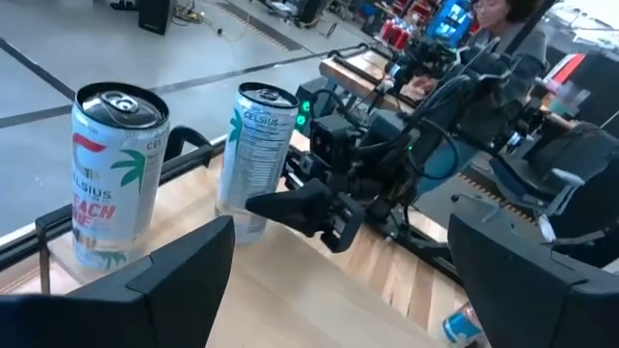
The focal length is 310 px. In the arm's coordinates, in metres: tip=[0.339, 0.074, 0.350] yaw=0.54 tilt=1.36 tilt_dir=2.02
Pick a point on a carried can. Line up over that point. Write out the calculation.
Carried can: pixel (259, 155)
Going straight down, the gripper lands: below the image
Offset right in the image ≈ -0.027 m
Offset up in the image ≈ 0.163 m
Image right, in the arm's axes = (cos(yaw), sin(yaw)) = (cos(0.54), sin(0.54)) = (0.858, 0.514)
Image up, in the arm's axes = (-sin(yaw), cos(yaw)) = (-0.514, 0.858)
Move = offset right * image right + offset up * image up = -0.027 * (0.858, 0.514) + 0.163 * (-0.514, 0.858) = (-0.107, 0.126) m
New position = tip + move = (0.339, 0.074) + (-0.107, 0.126) = (0.232, 0.200) m
Distance to move = sqrt((-0.107)^2 + 0.126^2) = 0.165 m
Lined up before the move (within 0.02 m)? 0.165 >= 0.02, so no
